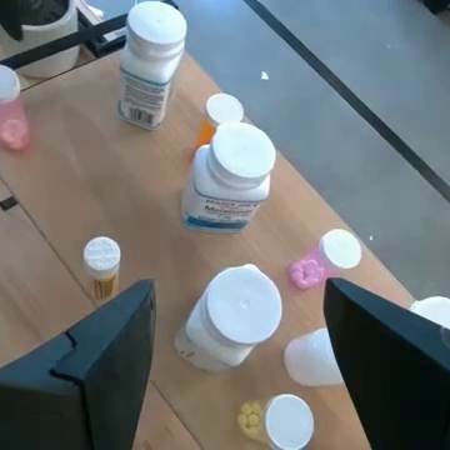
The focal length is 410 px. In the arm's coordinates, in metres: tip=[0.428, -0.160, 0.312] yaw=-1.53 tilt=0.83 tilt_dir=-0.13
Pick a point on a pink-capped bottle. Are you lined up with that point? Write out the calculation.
Pink-capped bottle: at (325, 260)
Where the gripper would land, going straight down: (174, 370)
Error right in the image ≈ 0.087 m
Error up in the image ≈ 0.062 m
Image right, in the arm's axes = (cos(yaw), sin(yaw)) = (cos(-1.53), sin(-1.53)) = (0.041, -0.999)
Image up, in the arm's axes = (-sin(yaw), cos(yaw)) = (0.999, 0.041)
Move = error right × image right + error up × image up = 0.087 × (0.041, -0.999) + 0.062 × (0.999, 0.041) = (0.066, -0.084) m
Goal = tip + move = (0.428, -0.160) + (0.066, -0.084) = (0.494, -0.244) m
Distance to move = √(0.066² + (-0.084)²) = 0.107 m
Lined up (within 0.02 m)? 0.107 ≥ 0.02, so no
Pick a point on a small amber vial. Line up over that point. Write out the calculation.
Small amber vial: at (100, 265)
Where the gripper would land, going straight down: (174, 370)
Error right in the image ≈ -0.048 m
Error up in the image ≈ 0.041 m
Image right, in the arm's axes = (cos(yaw), sin(yaw)) = (cos(-1.53), sin(-1.53)) = (0.041, -0.999)
Image up, in the arm's axes = (-sin(yaw), cos(yaw)) = (0.999, 0.041)
Move = error right × image right + error up × image up = -0.048 × (0.041, -0.999) + 0.041 × (0.999, 0.041) = (0.039, 0.050) m
Goal = tip + move = (0.428, -0.160) + (0.039, 0.050) = (0.467, -0.110) m
Distance to move = √(0.039² + 0.050²) = 0.063 m
Already lined up (within 0.02 m)? 0.063 ≥ 0.02, so no
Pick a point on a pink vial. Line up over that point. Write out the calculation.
Pink vial: at (0, 106)
Where the gripper would land, going straight down: (174, 370)
Error right in the image ≈ -0.127 m
Error up in the image ≈ 0.154 m
Image right, in the arm's axes = (cos(yaw), sin(yaw)) = (cos(-1.53), sin(-1.53)) = (0.041, -0.999)
Image up, in the arm's axes = (-sin(yaw), cos(yaw)) = (0.999, 0.041)
Move = error right × image right + error up × image up = -0.127 × (0.041, -0.999) + 0.154 × (0.999, 0.041) = (0.149, 0.133) m
Goal = tip + move = (0.428, -0.160) + (0.149, 0.133) = (0.577, -0.027) m
Distance to move = √(0.149² + 0.133²) = 0.200 m
Already lined up (within 0.02 m)? 0.200 ≥ 0.02, so no
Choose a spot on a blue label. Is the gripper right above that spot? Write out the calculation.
Blue label: at (219, 215)
Where the gripper would land, going straight down: (174, 370)
Error right in the image ≈ 0.022 m
Error up in the image ≈ 0.096 m
Image right, in the arm's axes = (cos(yaw), sin(yaw)) = (cos(-1.53), sin(-1.53)) = (0.041, -0.999)
Image up, in the arm's axes = (-sin(yaw), cos(yaw)) = (0.999, 0.041)
Move = error right × image right + error up × image up = 0.022 × (0.041, -0.999) + 0.096 × (0.999, 0.041) = (0.097, -0.018) m
Goal = tip + move = (0.428, -0.160) + (0.097, -0.018) = (0.525, -0.178) m
Distance to move = √(0.097² + (-0.018)²) = 0.099 m
Lined up (within 0.02 m)? 0.099 ≥ 0.02, so no
